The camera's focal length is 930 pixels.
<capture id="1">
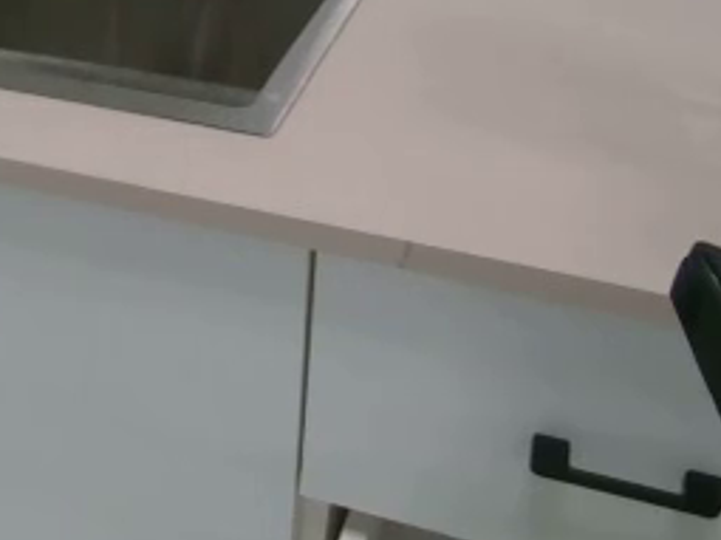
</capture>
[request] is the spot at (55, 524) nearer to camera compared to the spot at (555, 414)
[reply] No.
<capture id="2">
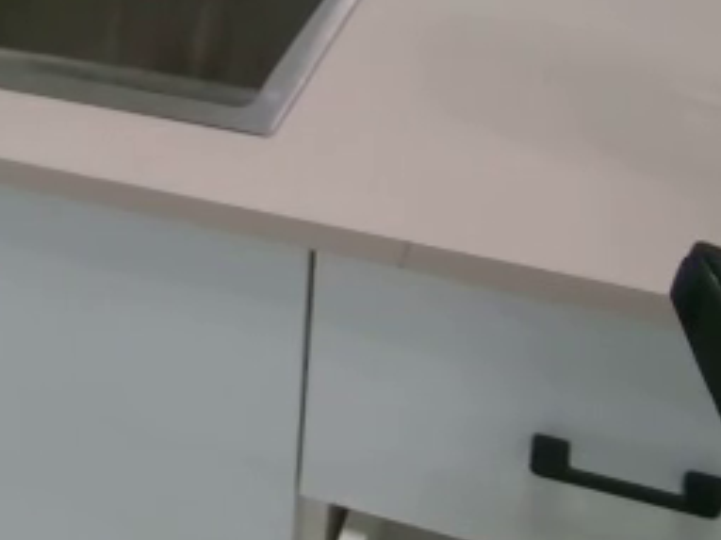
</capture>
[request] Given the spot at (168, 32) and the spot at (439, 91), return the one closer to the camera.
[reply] spot at (439, 91)
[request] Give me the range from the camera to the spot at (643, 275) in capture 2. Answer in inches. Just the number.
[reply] 17.9
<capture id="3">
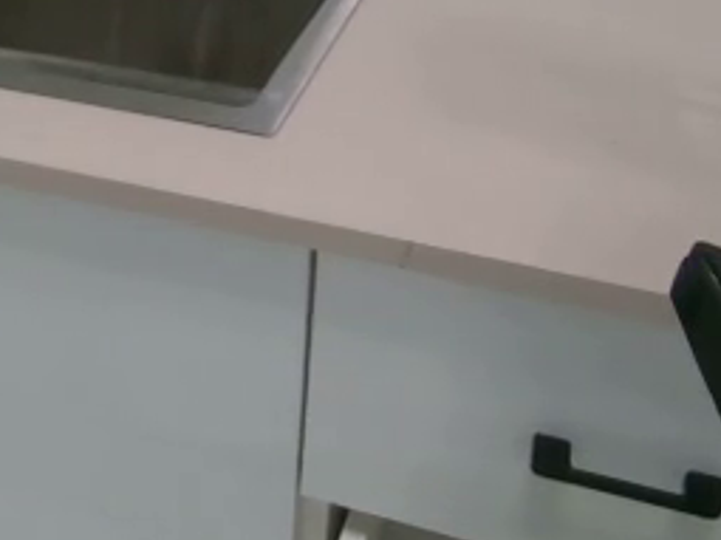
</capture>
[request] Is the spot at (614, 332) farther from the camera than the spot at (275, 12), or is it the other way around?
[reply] spot at (275, 12)
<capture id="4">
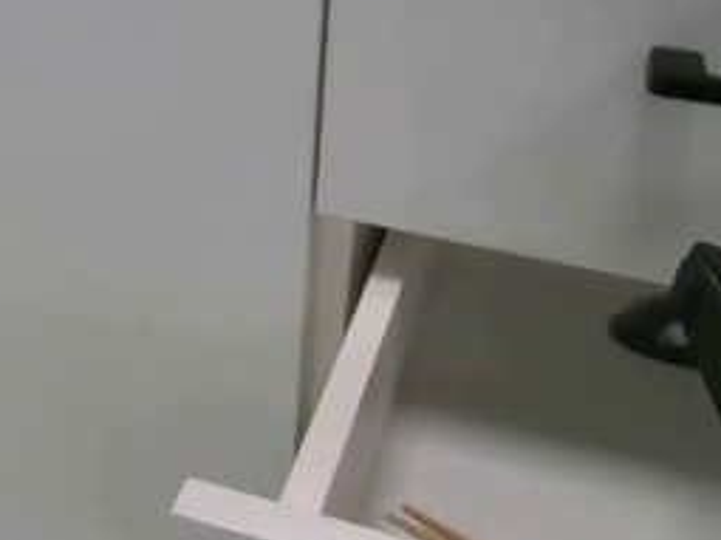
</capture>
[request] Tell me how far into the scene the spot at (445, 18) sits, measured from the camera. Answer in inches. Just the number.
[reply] 16.1
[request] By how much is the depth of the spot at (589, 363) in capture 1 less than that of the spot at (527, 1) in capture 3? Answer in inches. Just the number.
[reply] 8.5
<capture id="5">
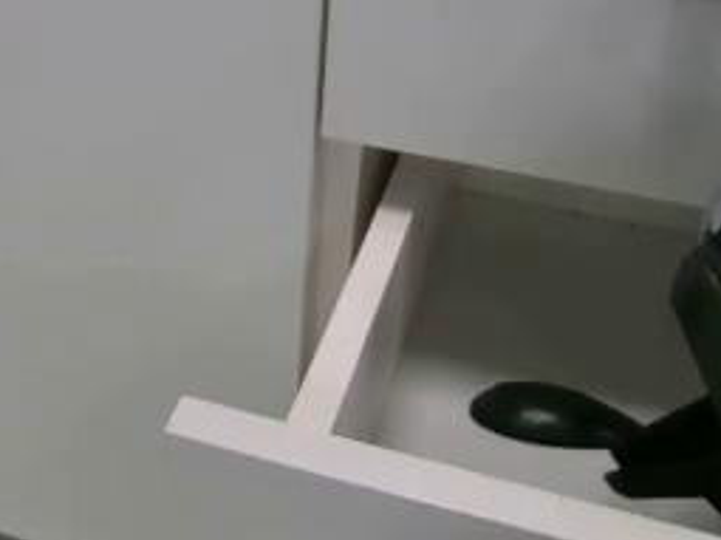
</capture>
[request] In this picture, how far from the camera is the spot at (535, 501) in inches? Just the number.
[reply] 11.6
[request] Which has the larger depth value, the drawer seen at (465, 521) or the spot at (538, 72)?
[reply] spot at (538, 72)
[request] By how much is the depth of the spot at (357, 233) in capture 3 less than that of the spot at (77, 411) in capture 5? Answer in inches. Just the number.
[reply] 5.3
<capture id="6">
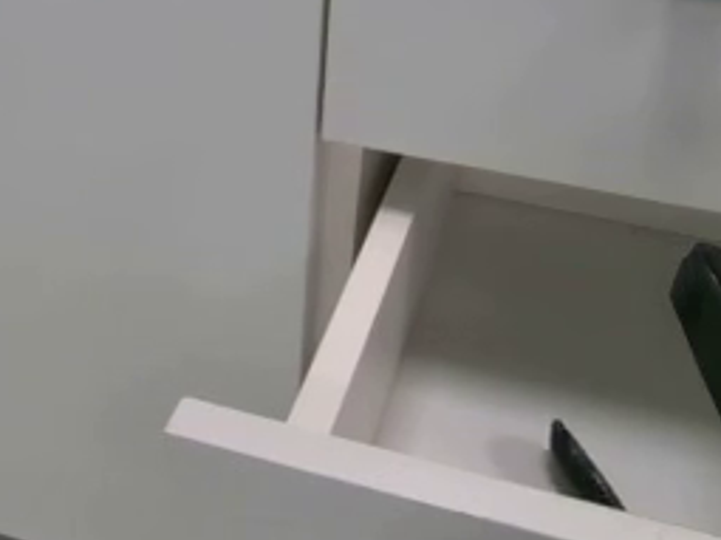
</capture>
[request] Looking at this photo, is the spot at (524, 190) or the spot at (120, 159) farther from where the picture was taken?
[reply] spot at (524, 190)
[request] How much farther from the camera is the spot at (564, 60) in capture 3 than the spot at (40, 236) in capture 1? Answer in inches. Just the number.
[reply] 4.2
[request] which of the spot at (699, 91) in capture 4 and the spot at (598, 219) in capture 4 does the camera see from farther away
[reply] spot at (598, 219) in capture 4
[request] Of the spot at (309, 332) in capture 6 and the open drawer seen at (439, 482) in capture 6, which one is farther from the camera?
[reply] spot at (309, 332) in capture 6
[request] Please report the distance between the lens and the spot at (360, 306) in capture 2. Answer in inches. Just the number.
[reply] 20.1
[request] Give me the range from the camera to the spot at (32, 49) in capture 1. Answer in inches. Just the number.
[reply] 37.3
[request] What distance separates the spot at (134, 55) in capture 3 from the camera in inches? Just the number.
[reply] 36.4
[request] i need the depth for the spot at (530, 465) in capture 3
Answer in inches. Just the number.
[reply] 20.7
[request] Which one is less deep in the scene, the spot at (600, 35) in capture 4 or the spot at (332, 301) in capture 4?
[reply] spot at (600, 35) in capture 4
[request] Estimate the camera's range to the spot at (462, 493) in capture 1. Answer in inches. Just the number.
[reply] 22.9
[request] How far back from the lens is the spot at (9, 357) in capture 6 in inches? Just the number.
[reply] 23.1
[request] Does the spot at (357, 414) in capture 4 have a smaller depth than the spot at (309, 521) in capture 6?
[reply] No.
